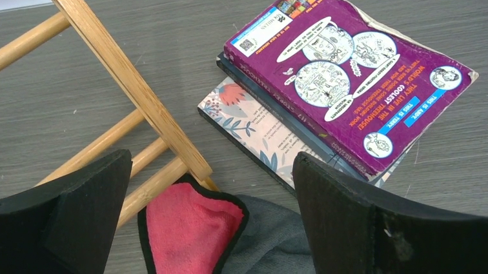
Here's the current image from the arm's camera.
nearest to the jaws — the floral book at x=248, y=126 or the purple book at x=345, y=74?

The floral book

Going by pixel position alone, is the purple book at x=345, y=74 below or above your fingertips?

Above

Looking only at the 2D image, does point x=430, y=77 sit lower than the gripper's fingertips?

No

